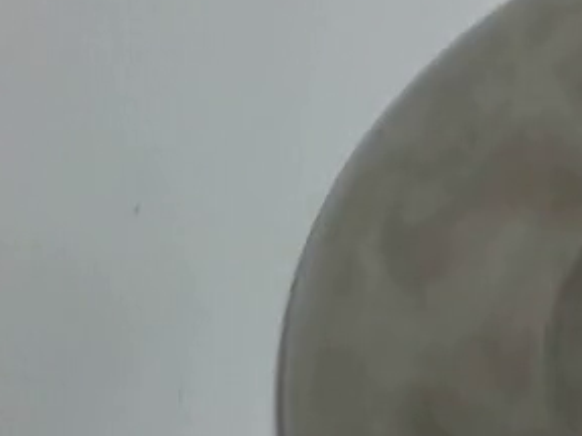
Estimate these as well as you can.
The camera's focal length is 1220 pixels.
Input: What's farther from the viewpoint: the spot at x=280, y=220 or the spot at x=169, y=78?
Output: spot at x=280, y=220
Input: Distance of the spot at x=136, y=197 relative to the spot at x=177, y=361 (millimeters)? Leave out the unit.
Output: 81
Input: Work out how far the spot at x=177, y=193 is from the camera's viewpoint. In millimeters, please. Leave out the unit.
Output: 409
Input: Guess how far the spot at x=142, y=9 is from the lens. In millimeters, please. Leave out the unit.
Output: 363
Input: how far away is the spot at x=232, y=428 from the camera in this shot
In millimeters, please. Leave out the unit.
Output: 500
